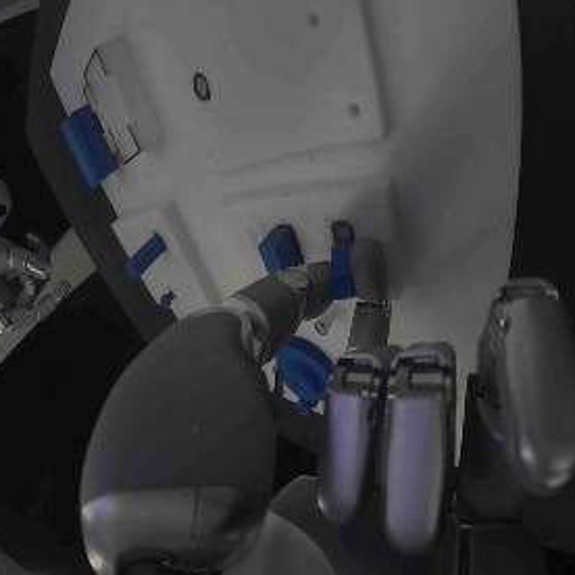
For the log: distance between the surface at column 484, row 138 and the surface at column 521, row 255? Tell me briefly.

That's roughly 4.7 centimetres.

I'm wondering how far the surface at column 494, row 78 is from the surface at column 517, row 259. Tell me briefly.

The distance is about 6.4 centimetres.

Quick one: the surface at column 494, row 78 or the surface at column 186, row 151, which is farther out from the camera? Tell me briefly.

The farther one is the surface at column 186, row 151.

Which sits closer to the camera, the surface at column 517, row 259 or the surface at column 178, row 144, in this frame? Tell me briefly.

The surface at column 517, row 259 is closest.

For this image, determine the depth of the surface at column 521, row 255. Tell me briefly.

That's 9.7 centimetres.

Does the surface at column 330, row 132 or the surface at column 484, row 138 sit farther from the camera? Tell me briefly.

It would be the surface at column 330, row 132.

